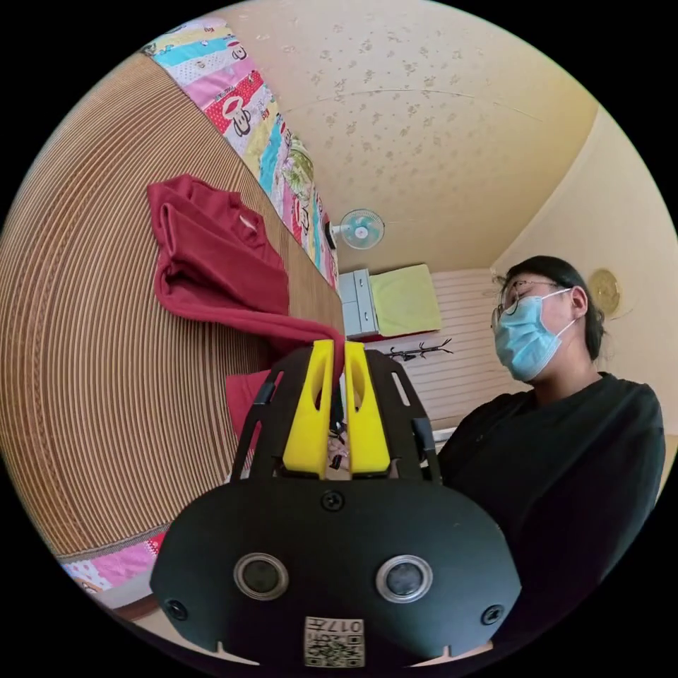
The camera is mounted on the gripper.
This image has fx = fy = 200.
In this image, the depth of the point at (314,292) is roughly 0.97 metres.
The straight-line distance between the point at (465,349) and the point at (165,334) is 2.96 metres.
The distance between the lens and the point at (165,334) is 0.21 metres.
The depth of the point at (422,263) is 2.35 metres.
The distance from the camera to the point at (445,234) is 1.75 metres.
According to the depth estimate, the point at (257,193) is 0.47 metres from the camera.
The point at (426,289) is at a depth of 2.33 metres.
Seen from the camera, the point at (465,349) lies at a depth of 2.44 metres.
